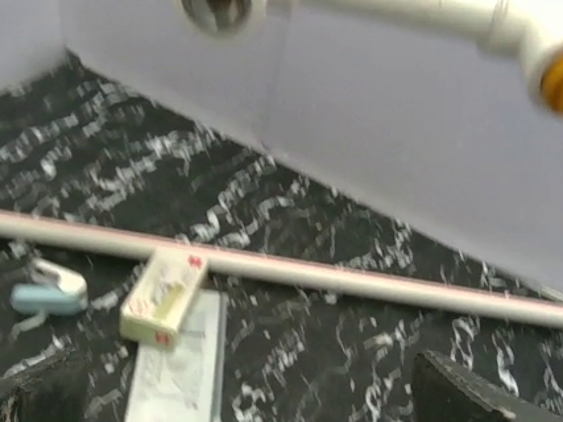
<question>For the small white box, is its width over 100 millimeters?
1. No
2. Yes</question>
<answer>1.</answer>
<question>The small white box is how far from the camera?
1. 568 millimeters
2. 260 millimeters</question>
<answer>1.</answer>
